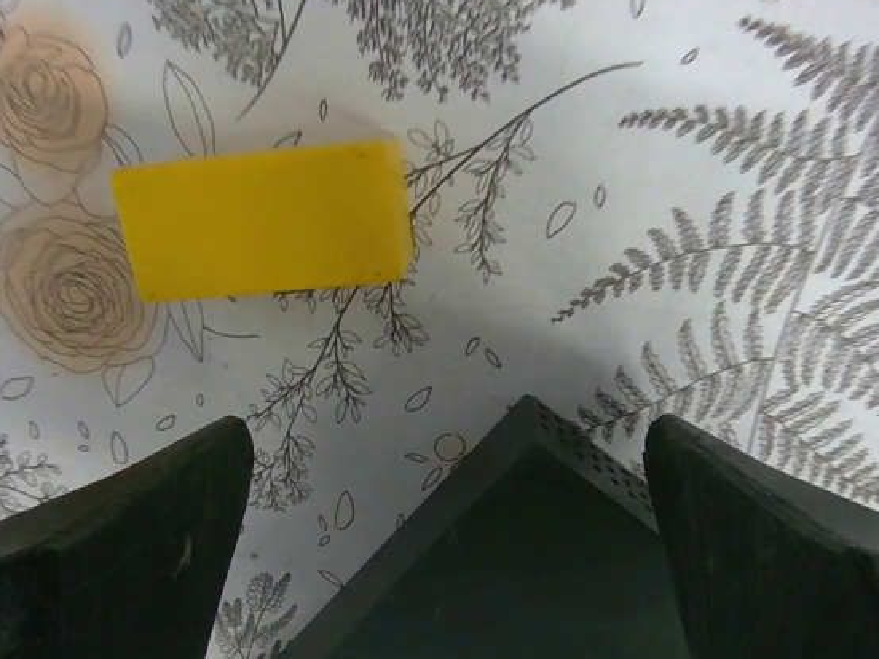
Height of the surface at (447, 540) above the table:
2.5 centimeters
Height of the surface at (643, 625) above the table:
2.5 centimeters
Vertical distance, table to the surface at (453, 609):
2.5 centimeters
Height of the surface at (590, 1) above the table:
0.0 centimeters
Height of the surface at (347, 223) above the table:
2.5 centimeters
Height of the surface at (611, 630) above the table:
2.5 centimeters
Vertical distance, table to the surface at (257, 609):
0.0 centimeters
